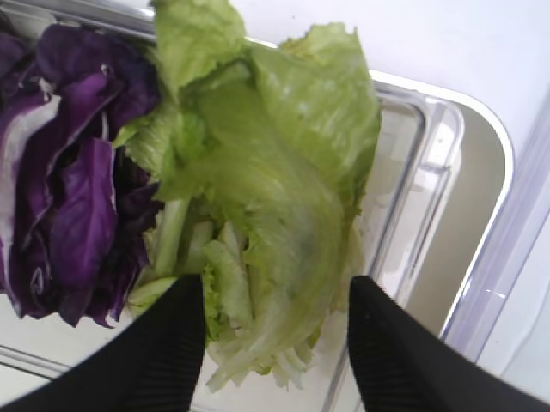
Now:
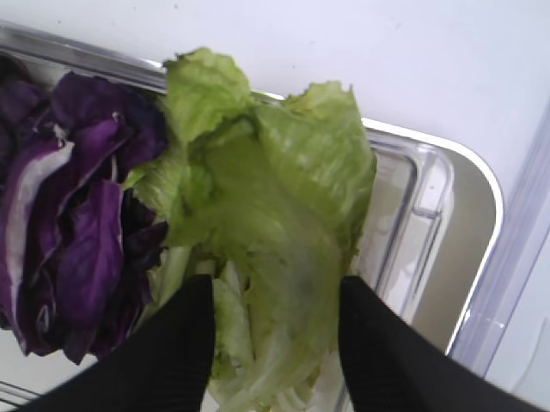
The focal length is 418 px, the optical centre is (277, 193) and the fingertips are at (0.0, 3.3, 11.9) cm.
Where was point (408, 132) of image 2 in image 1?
[416, 84]
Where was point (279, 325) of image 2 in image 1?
[279, 286]
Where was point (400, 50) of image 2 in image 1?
out of view
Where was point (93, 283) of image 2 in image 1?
[86, 245]
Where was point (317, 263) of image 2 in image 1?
[318, 222]
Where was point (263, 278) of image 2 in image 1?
[262, 238]
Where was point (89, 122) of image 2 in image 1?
[77, 77]
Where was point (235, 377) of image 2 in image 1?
[234, 338]
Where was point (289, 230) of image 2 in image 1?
[288, 188]
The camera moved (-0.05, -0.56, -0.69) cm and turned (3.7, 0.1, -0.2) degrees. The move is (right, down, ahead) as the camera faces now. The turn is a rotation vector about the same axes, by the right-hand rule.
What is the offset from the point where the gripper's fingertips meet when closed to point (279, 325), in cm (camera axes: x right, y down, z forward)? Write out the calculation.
Same point in image 1: (279, 286)
Lens distortion: small
Without the rotation = (279, 286) rotated by (-3.7, -0.1, 0.2) degrees = (278, 315)
Parallax in y = 315 - 325 = -10 px
Pixels from centre = 315 - 193 = 122 px
Depth = (focal length * move down - pixels from centre * move ahead) / parallax = (418 * (-0.56) - 122 * (-0.69)) / (-10) = (-234.08 - (-84.18)) / (-10) = -149.9 / (-10) = 15.0 cm
Right of the camera = (x - centre x) * depth / focal length = (279 - 277) * 15.0 / 418 = 0.1 cm
Down from the camera = (y - centre y) * depth / focal length = (325 - 193) * 15.0 / 418 = 4.7 cm
Offset = (right, down, depth) - fingertips = (0.1, 4.7, 15.0) - (0.0, 3.3, 11.9) = (0.1, 1.4, 3.1) cm
Is that point where the fingertips would close? no
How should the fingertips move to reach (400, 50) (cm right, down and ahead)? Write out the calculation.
Same point in image 1: out of view, so can't triangulate
Depth by eye ~ 17.3 cm
Right of the camera = (x - centre x) * depth / focal length = (400 - 277) * 17.3 / 418 = 5.1 cm
Down from the camera = (y - centre y) * depth / focal length = (50 - 193) * 17.3 / 418 = -5.9 cm
Offset = (right, down, depth) - fingertips = (5.1, -5.9, 17.3) - (0.0, 3.3, 11.9) = (5.1, -9.2, 5.4) cm
Is that point where the fingertips would close? no
